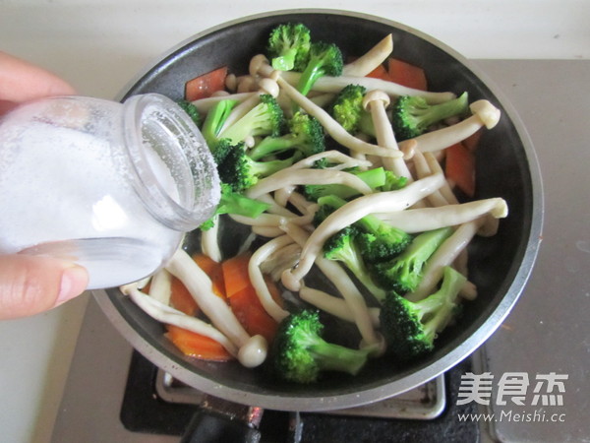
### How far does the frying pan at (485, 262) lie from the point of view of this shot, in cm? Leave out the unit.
50

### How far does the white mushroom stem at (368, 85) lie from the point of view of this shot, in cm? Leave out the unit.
55

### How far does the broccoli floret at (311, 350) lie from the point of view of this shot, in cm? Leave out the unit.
47

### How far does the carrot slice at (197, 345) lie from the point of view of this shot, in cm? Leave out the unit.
49

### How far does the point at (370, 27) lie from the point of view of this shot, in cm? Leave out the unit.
55

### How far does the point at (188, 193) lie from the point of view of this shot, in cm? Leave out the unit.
46

